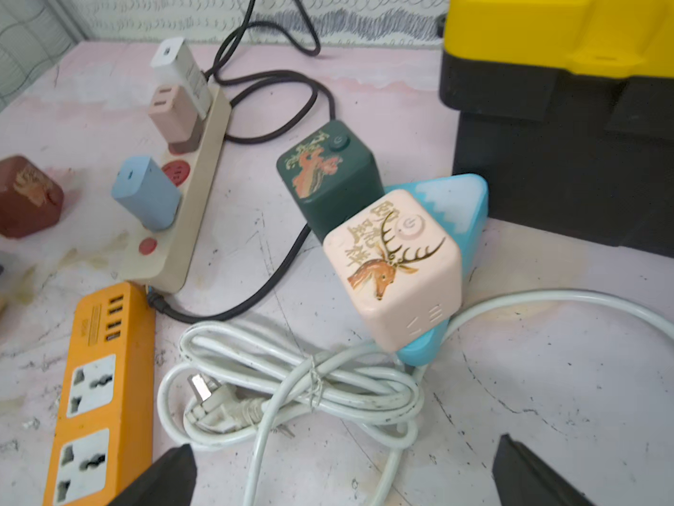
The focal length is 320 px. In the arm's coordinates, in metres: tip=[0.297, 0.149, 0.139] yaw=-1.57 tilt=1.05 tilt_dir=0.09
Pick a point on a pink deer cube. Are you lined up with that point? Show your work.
Pink deer cube: at (398, 267)
Going straight down, the gripper lands at: (369, 484)
Error right in the image ≈ 0.023 m
Error up in the image ≈ 0.078 m
Image right, in the arm's axes = (cos(yaw), sin(yaw)) = (cos(-1.57), sin(-1.57)) = (0.001, -1.000)
Image up, in the arm's axes = (-sin(yaw), cos(yaw)) = (1.000, 0.001)
Move = error right · image right + error up · image up = 0.023 · (0.001, -1.000) + 0.078 · (1.000, 0.001) = (0.078, -0.023) m
Target = tip + move = (0.297, 0.149) + (0.078, -0.023) = (0.375, 0.126) m
Distance to move = √(0.078² + (-0.023)²) = 0.081 m
Lined up (within 0.02 m)? 0.081 ≥ 0.02, so no
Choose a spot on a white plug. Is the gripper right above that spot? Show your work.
White plug: at (179, 70)
Going straight down, the gripper lands at: (369, 484)
Error right in the image ≈ -0.165 m
Error up in the image ≈ 0.314 m
Image right, in the arm's axes = (cos(yaw), sin(yaw)) = (cos(-1.57), sin(-1.57)) = (0.001, -1.000)
Image up, in the arm's axes = (-sin(yaw), cos(yaw)) = (1.000, 0.001)
Move = error right · image right + error up · image up = -0.165 · (0.001, -1.000) + 0.314 · (1.000, 0.001) = (0.314, 0.165) m
Target = tip + move = (0.297, 0.149) + (0.314, 0.165) = (0.611, 0.314) m
Distance to move = √(0.314² + 0.165²) = 0.355 m
Lined up (within 0.02 m)? 0.355 ≥ 0.02, so no
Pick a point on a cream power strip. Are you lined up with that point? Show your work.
Cream power strip: at (193, 198)
Going straight down, the gripper lands at: (369, 484)
Error right in the image ≈ -0.164 m
Error up in the image ≈ 0.226 m
Image right, in the arm's axes = (cos(yaw), sin(yaw)) = (cos(-1.57), sin(-1.57)) = (0.001, -1.000)
Image up, in the arm's axes = (-sin(yaw), cos(yaw)) = (1.000, 0.001)
Move = error right · image right + error up · image up = -0.164 · (0.001, -1.000) + 0.226 · (1.000, 0.001) = (0.226, 0.164) m
Target = tip + move = (0.297, 0.149) + (0.226, 0.164) = (0.523, 0.313) m
Distance to move = √(0.226² + 0.164²) = 0.279 m
Lined up (within 0.02 m)? 0.279 ≥ 0.02, so no
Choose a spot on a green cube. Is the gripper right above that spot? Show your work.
Green cube: at (329, 167)
Going straight down, the gripper lands at: (369, 484)
Error right in the image ≈ -0.013 m
Error up in the image ≈ 0.156 m
Image right, in the arm's axes = (cos(yaw), sin(yaw)) = (cos(-1.57), sin(-1.57)) = (0.001, -1.000)
Image up, in the arm's axes = (-sin(yaw), cos(yaw)) = (1.000, 0.001)
Move = error right · image right + error up · image up = -0.013 · (0.001, -1.000) + 0.156 · (1.000, 0.001) = (0.156, 0.013) m
Target = tip + move = (0.297, 0.149) + (0.156, 0.013) = (0.453, 0.162) m
Distance to move = √(0.156² + 0.013²) = 0.157 m
Lined up (within 0.02 m)? 0.157 ≥ 0.02, so no
